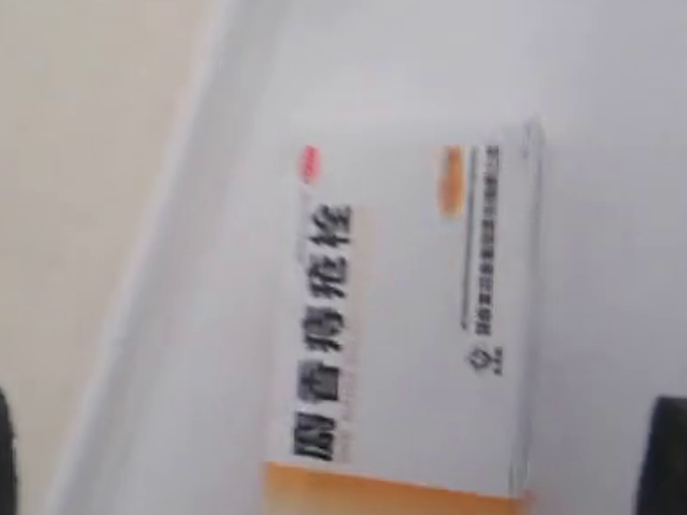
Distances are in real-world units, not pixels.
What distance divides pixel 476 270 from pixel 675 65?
79 millimetres

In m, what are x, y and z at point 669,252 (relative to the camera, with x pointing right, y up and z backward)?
(0.080, 0.001, -0.220)

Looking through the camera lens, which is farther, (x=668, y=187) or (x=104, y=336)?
(x=104, y=336)

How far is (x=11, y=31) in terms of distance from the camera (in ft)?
0.964

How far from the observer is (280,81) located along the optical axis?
0.849ft

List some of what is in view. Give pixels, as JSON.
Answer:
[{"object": "medicine box", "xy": [415, 388]}]

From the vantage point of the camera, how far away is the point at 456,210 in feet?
0.658

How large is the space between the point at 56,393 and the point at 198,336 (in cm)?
5.1

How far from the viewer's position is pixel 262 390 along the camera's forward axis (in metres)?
0.249

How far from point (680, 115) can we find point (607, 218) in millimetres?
31

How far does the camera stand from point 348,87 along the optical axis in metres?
0.251

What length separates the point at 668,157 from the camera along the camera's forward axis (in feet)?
0.726

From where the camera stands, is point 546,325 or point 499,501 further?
point 546,325

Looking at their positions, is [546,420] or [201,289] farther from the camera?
[201,289]

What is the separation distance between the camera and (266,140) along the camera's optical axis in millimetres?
258

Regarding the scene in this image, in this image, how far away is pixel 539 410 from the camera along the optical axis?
0.226 m

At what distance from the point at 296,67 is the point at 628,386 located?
0.127 meters

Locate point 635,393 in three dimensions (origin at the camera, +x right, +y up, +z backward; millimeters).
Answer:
(71, -33, -219)
